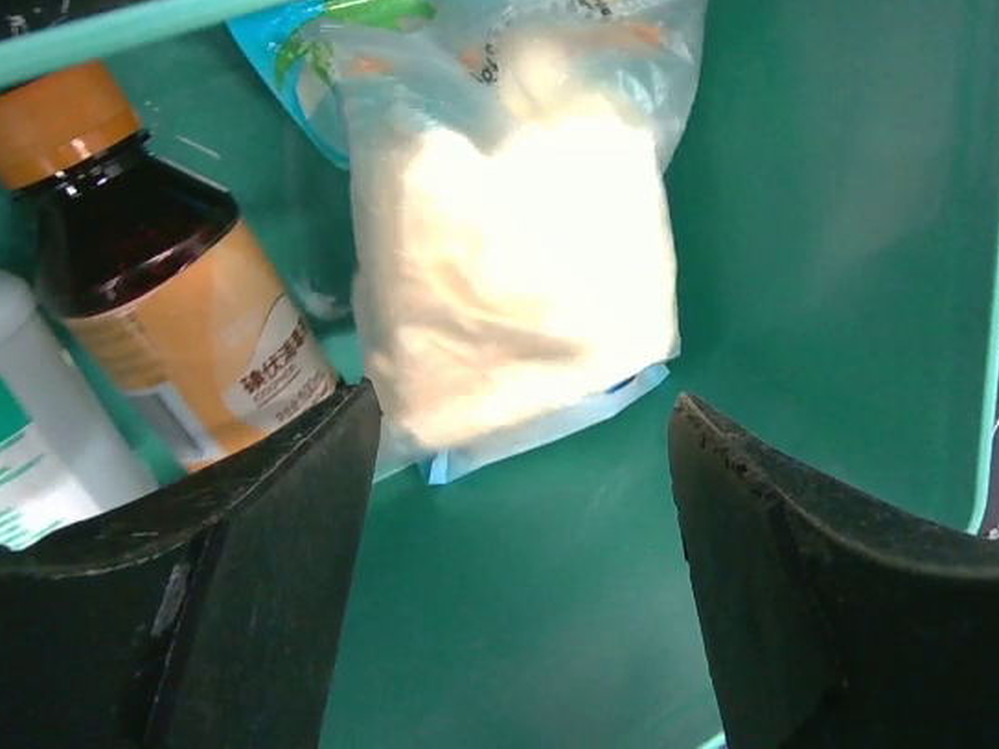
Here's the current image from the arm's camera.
(1) At what distance from the camera does the orange cap @ [52, 124] appear? No need to be exact.
Solution: ~5 inches.
(2) Sideways adjustment for the orange cap @ [52, 124]? No need to be exact.
Solution: Left: 3 inches.
(3) Work out how far left or right the white bottle @ [8, 437] is from the claw. No need to be exact.
Solution: Left: 4 inches.
(4) What is the distance between the camera and the white bottle @ [8, 437]? No need to be exact.
Solution: ~6 inches.
